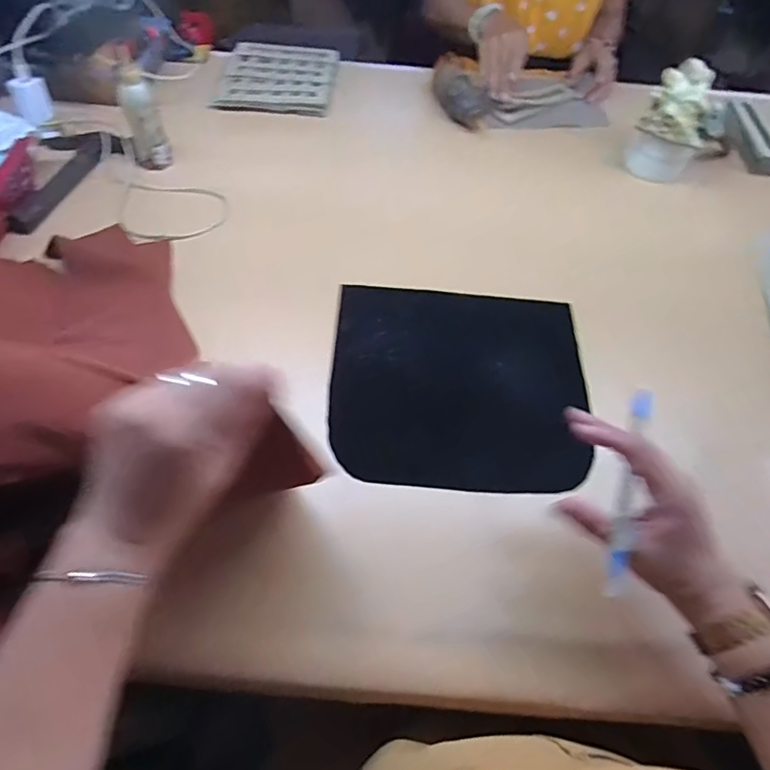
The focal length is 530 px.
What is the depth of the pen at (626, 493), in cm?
37.6
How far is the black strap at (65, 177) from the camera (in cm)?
67.1
